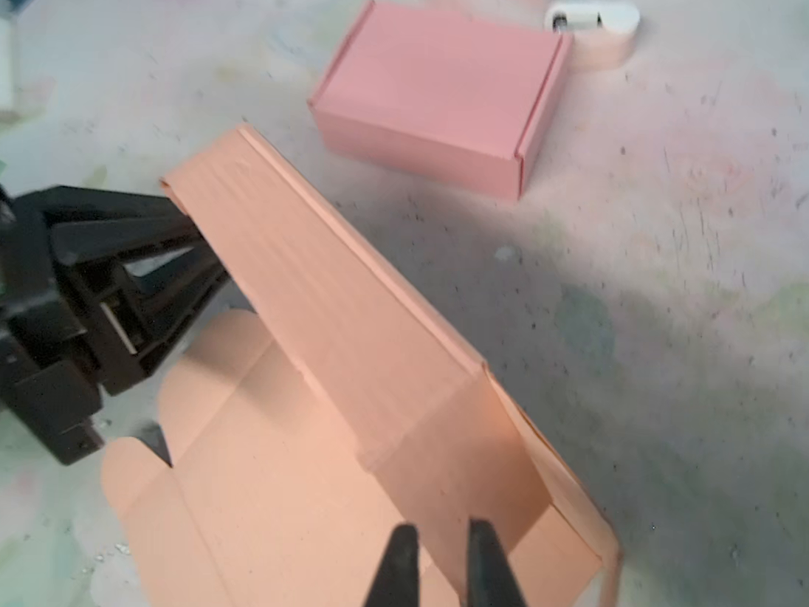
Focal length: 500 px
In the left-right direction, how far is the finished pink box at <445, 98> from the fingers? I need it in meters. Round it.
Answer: 0.01 to the right
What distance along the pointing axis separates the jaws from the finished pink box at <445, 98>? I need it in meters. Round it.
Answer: 0.27
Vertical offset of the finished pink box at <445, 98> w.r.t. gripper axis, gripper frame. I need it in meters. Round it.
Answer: 0.03 up
